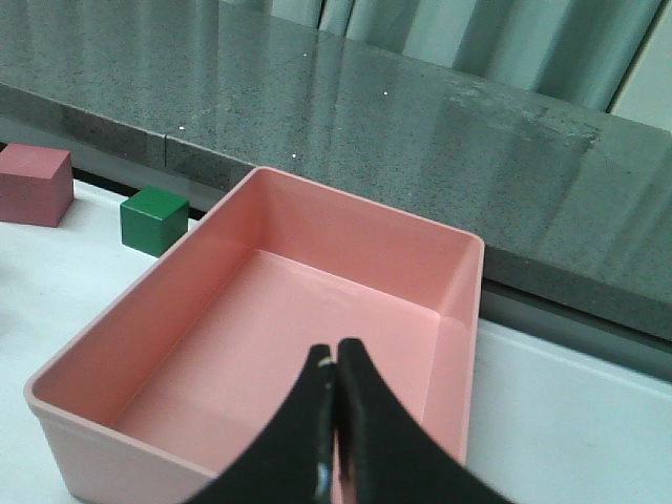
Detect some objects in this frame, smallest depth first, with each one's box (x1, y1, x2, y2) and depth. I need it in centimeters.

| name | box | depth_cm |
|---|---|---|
| pink plastic bin | [25, 168, 484, 504] | 41.2 |
| green block | [120, 186, 189, 257] | 51.3 |
| dark red block | [0, 143, 74, 227] | 51.3 |

